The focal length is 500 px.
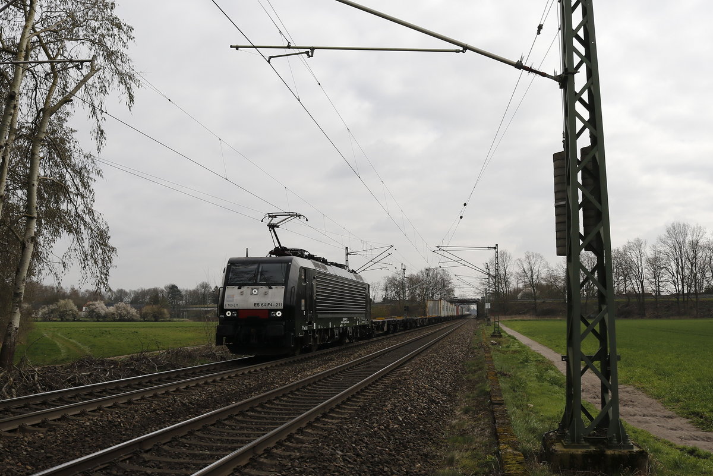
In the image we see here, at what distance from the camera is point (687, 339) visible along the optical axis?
3153cm

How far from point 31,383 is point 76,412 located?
2705mm

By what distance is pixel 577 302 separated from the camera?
16.8 ft

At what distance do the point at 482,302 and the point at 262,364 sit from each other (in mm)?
67087

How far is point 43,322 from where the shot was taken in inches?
2435

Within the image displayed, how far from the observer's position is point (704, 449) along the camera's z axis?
272 inches

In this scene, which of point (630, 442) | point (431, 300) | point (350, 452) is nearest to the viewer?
point (630, 442)

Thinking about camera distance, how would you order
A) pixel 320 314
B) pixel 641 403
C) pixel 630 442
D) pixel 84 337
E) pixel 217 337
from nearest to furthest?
pixel 630 442 < pixel 641 403 < pixel 217 337 < pixel 320 314 < pixel 84 337

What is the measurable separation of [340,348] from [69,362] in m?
9.57

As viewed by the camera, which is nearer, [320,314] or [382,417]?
[382,417]

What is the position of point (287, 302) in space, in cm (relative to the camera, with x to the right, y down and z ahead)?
(-200, 187, 1470)

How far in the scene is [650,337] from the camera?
3356 cm

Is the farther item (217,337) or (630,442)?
(217,337)

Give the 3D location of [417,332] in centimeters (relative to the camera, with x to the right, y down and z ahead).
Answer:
(471, 730, 3891)

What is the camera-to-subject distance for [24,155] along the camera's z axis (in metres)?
12.3

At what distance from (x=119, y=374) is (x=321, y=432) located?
6.40 m

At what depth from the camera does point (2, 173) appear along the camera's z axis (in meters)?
10.7

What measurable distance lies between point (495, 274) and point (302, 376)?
2521 centimetres

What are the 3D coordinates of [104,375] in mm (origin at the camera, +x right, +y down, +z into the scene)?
(-5378, 2939, 10734)

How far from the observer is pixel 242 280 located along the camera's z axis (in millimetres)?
15227

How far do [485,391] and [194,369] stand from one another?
6.93m

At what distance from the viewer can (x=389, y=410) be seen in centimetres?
821
